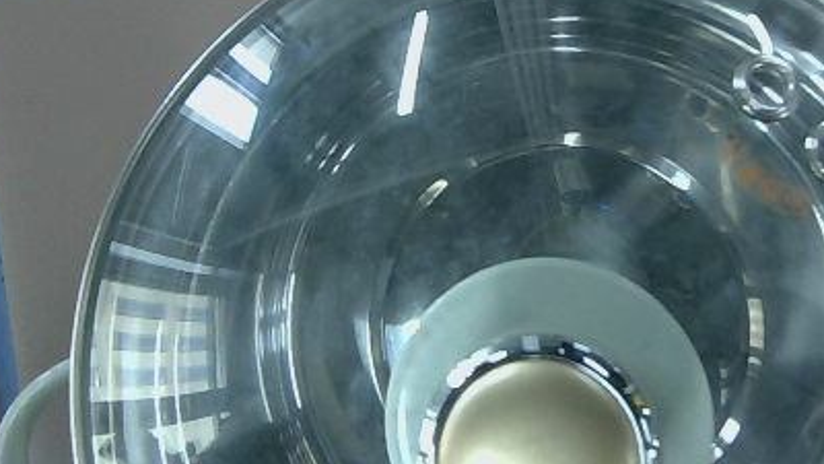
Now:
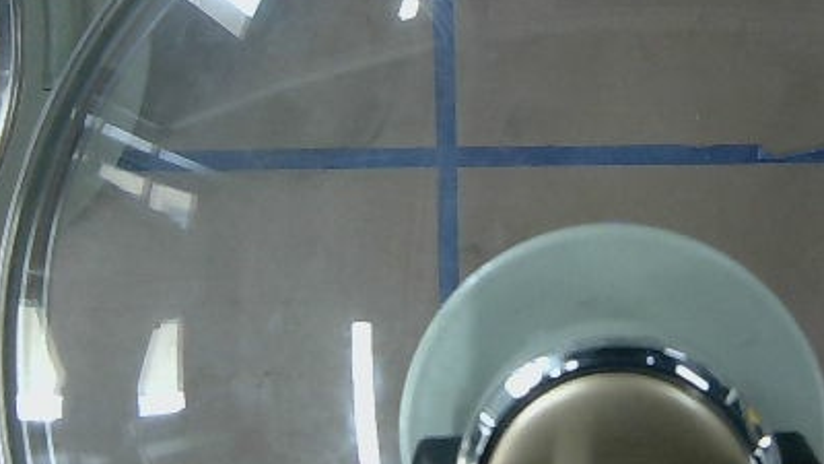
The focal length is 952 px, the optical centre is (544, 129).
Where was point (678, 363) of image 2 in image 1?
moved
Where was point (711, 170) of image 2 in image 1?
out of view
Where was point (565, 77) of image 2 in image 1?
out of view
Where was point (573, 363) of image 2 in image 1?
moved
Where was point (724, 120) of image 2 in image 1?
out of view
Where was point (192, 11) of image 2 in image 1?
out of view
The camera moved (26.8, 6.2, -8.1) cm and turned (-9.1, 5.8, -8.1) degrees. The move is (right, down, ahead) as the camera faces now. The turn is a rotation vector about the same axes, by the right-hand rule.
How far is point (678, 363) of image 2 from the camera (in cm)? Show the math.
Match in image 1: it moved, so can't triangulate
Depth by eye ≈ 13.3 cm
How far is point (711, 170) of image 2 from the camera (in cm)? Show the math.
Match in image 1: out of view, so can't triangulate
Depth by eye ≈ 46.2 cm
